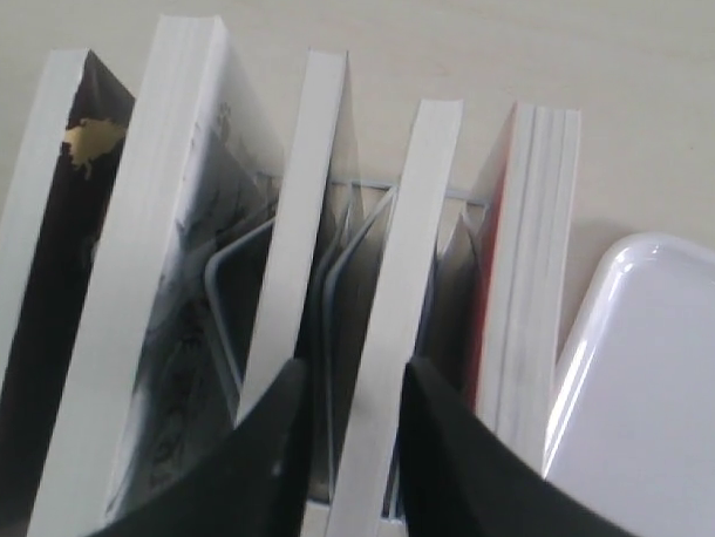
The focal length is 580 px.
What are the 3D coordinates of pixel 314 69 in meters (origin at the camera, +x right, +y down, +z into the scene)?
(-0.012, -0.055, 0.159)

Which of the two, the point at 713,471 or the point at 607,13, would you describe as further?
the point at 607,13

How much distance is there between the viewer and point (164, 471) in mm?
169

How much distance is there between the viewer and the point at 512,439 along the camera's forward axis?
0.417 feet

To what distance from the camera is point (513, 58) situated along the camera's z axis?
0.37 metres

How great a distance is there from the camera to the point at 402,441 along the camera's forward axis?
113 mm

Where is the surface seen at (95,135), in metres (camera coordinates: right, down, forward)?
(-0.078, -0.040, 0.172)

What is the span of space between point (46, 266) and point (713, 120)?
367mm

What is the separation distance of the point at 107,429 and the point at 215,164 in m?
0.08

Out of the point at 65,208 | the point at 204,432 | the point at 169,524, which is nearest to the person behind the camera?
the point at 169,524

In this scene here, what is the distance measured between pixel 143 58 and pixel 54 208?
0.945 ft

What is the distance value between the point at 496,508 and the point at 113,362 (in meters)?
0.10

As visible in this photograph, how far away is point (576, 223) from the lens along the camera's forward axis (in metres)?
0.35

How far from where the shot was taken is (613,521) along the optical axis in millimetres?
310

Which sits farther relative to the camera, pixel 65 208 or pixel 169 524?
pixel 65 208

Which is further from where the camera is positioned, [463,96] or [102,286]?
[463,96]

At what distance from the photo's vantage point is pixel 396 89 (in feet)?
1.24

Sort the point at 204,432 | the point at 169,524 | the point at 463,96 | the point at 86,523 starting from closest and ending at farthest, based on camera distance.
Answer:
the point at 169,524 → the point at 86,523 → the point at 204,432 → the point at 463,96

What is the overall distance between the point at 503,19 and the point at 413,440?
0.35 metres

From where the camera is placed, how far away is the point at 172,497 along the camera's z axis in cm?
7.1

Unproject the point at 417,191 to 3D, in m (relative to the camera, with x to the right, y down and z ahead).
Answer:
(0.015, -0.019, 0.142)

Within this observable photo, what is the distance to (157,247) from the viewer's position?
5.76 inches

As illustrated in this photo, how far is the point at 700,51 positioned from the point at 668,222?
0.12 metres
